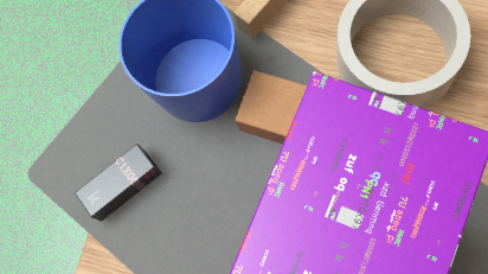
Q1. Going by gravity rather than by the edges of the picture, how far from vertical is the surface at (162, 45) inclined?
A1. About 4°

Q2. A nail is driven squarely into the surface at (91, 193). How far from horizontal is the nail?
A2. About 90°

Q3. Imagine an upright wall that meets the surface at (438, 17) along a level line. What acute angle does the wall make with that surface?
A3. About 0°

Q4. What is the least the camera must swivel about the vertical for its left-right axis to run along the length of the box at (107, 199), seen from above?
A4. About 38°

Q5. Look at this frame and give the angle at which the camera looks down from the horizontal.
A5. About 74°

